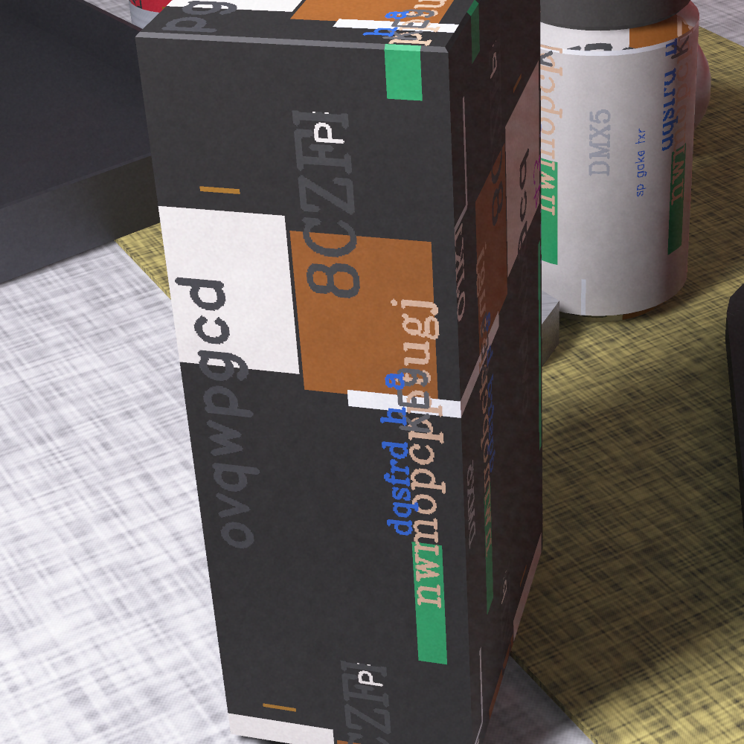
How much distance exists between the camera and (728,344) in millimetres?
566

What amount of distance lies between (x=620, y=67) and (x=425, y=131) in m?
0.227

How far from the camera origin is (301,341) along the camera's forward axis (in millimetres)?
361

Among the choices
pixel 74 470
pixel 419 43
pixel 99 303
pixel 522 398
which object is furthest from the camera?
pixel 99 303

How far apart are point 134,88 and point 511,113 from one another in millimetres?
436

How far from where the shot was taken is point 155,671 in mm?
458

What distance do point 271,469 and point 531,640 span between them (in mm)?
111

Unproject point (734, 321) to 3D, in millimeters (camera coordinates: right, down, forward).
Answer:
(121, -17, 569)

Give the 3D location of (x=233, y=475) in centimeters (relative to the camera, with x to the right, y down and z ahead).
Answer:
(-3.1, 2.3, 38.6)

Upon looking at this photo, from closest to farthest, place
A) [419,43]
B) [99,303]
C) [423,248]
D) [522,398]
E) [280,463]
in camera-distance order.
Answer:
1. [419,43]
2. [423,248]
3. [280,463]
4. [522,398]
5. [99,303]

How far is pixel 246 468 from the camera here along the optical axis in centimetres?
38.4

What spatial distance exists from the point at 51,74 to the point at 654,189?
355 millimetres

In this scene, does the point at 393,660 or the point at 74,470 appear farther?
the point at 74,470

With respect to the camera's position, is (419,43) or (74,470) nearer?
(419,43)

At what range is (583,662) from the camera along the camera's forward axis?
0.448 meters

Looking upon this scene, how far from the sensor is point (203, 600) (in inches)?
18.97

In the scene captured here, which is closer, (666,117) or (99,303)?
(666,117)

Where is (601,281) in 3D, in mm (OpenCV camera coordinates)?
(78, -31, 579)

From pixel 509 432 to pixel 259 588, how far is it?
0.072 meters

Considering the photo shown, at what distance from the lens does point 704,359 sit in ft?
1.869

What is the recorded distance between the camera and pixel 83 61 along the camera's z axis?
82.1 centimetres

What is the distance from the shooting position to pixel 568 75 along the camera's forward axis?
0.542 metres

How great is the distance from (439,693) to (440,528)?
0.162ft
